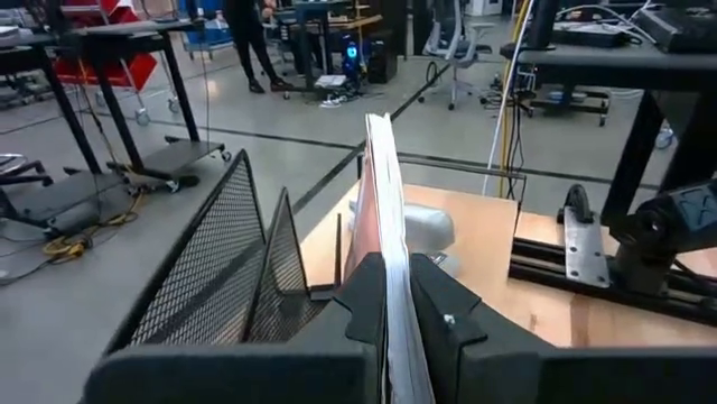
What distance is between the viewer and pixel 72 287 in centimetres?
163.9

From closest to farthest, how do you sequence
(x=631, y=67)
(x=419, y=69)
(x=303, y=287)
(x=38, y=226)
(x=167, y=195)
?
(x=303, y=287)
(x=631, y=67)
(x=38, y=226)
(x=167, y=195)
(x=419, y=69)

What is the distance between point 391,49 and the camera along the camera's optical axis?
13.045 ft

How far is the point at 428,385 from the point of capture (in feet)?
0.245

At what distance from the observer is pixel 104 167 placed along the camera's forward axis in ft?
7.940

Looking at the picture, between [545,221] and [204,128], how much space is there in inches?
129.04

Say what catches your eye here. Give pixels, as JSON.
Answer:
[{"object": "thin book", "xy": [385, 225]}]

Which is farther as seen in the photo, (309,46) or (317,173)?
(309,46)

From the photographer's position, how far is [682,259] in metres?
0.508

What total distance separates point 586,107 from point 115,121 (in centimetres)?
362.5

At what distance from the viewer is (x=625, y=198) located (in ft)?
4.171

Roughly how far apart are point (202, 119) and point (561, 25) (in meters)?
3.354

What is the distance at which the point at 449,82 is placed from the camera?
3.993 metres

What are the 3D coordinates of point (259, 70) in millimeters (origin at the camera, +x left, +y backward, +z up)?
(1203, -4249, 1589)

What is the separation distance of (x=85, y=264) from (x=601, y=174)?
3007mm

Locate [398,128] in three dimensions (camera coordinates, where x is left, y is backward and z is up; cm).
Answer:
(-31.4, -312.8, 66.2)

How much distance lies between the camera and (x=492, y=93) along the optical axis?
353.6 cm
